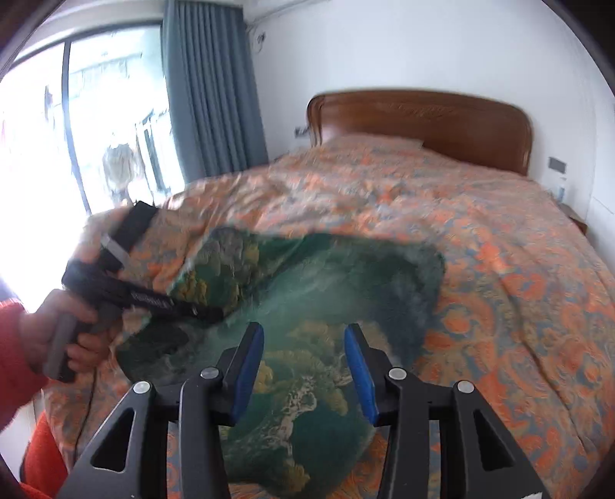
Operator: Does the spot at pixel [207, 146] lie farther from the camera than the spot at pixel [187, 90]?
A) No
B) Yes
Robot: B)
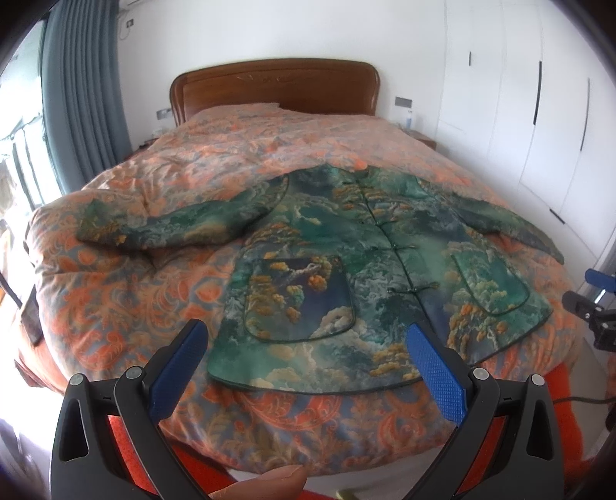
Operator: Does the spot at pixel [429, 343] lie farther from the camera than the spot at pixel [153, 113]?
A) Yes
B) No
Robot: B)
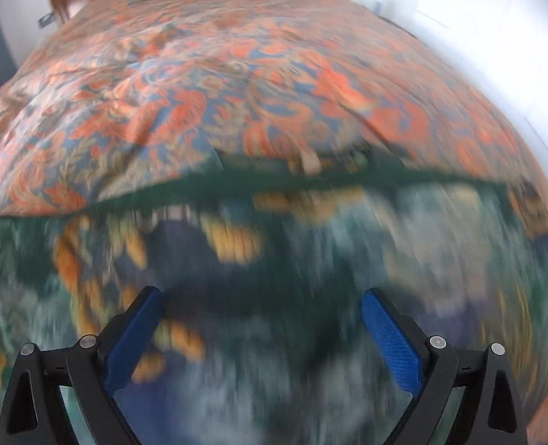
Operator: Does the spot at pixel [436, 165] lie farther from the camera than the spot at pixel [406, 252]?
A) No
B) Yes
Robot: B)
